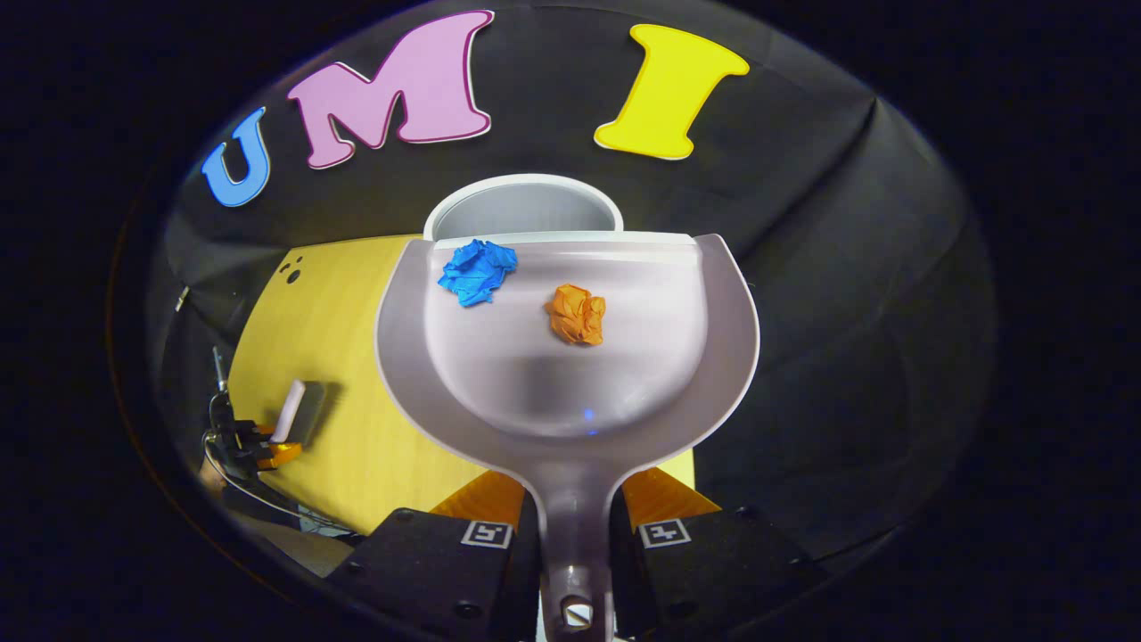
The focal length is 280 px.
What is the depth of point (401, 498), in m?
0.310
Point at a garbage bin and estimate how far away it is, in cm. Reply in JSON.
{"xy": [522, 208], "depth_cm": 38.0}
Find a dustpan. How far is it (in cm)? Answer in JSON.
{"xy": [570, 392], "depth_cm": 15.9}
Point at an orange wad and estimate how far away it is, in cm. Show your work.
Location: (577, 313)
Endpoints: (546, 311), (601, 317)
Span in the image = √((601 - 546)² + (317 - 311)²) = 55 px
Real span ≈ 3.2 cm
Distance = focal length × real span / span in the image = 280 × 3.2 / 55 = 16.3 cm
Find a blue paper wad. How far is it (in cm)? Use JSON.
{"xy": [477, 272], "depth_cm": 17.0}
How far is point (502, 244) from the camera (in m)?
0.173
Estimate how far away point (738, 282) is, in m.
0.142
